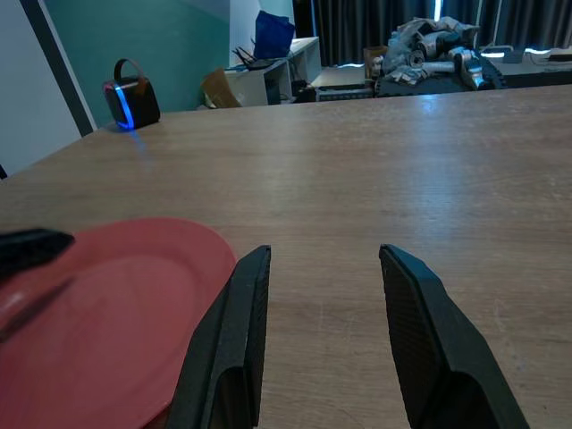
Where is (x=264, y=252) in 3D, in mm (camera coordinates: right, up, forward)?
(-6, -12, 104)

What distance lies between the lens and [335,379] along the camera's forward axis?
180 mm

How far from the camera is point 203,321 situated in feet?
0.253

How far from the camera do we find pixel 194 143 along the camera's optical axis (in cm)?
53.4

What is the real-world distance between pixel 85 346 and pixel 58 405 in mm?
38

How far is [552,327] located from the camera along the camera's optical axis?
7.45 inches

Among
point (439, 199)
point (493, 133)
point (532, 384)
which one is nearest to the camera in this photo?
point (532, 384)

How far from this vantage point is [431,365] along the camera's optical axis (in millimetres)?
71

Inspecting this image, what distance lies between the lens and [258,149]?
0.473 metres

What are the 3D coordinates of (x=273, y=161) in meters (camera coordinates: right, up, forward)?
(-0.016, 0.060, 0.434)

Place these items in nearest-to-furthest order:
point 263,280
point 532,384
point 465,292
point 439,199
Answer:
point 263,280 → point 532,384 → point 465,292 → point 439,199

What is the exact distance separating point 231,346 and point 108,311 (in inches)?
8.18

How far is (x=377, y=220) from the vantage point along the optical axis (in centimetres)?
29.4

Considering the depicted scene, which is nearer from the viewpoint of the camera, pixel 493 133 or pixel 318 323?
pixel 318 323

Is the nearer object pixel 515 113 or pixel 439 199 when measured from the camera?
pixel 439 199

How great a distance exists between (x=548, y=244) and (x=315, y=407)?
0.630ft

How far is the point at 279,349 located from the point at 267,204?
0.166m

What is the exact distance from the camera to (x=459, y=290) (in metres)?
0.219

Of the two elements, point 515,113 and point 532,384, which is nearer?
point 532,384

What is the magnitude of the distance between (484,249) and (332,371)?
13.9 centimetres

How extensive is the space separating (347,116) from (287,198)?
24.9 centimetres

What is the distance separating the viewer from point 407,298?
8.5 centimetres

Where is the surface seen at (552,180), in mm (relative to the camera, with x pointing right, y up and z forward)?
(231, 28, 313)
